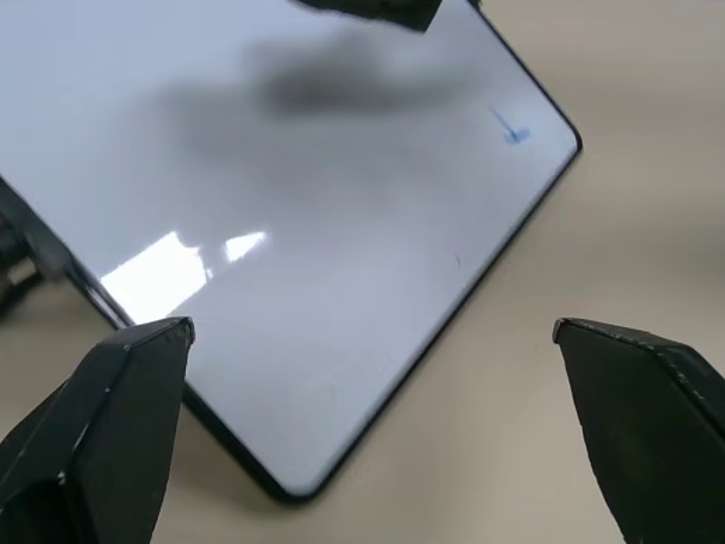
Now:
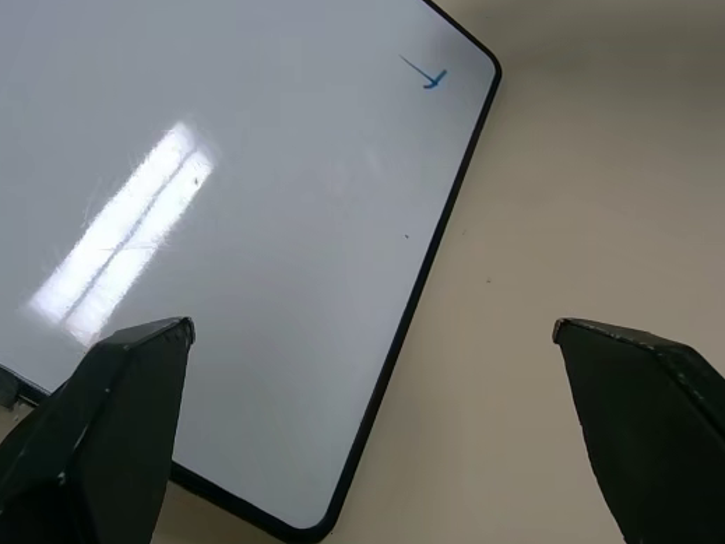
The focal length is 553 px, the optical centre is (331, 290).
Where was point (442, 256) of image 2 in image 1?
[488, 290]
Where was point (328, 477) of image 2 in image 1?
[330, 451]
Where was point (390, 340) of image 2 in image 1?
[420, 347]
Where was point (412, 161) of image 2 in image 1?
[480, 197]
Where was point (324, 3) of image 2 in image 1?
[431, 42]
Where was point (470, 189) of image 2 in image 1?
[528, 240]
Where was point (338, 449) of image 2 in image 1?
[346, 429]
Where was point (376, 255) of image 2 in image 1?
[426, 266]
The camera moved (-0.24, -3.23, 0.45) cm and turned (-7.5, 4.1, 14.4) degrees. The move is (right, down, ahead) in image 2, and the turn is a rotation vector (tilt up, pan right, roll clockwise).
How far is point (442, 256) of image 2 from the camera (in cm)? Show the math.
In image 1: (488, 290)
Lens distortion: small
Without the rotation = (488, 290) rotated by (7.5, -4.1, -14.4) degrees = (434, 184)
Shift in y = 184 − 256 = -72 px
Pixels from centre = 184 − 290 = -106 px
Depth = (focal length × move down − pixels from centre × move ahead) / shift = (553 × (-3.23) − (-106) × 0.45) / (-72) = (-1786.19 − (-47.7)) / (-72) = -1738.49 / (-72) = 24.1 cm
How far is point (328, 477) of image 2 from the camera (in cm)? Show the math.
In image 1: (330, 451)
Lens distortion: small
Without the rotation = (330, 451) rotated by (7.5, -4.1, -14.4) degrees = (321, 376)
Shift in y = 376 − 477 = -101 px
Pixels from centre = 376 − 290 = 86 px
Depth = (focal length × move down − pixels from centre × move ahead) / shift = (553 × (-3.23) − 86 × 0.45) / (-101) = (-1786.19 − 38.7) / (-101) = -1824.89 / (-101) = 18.1 cm
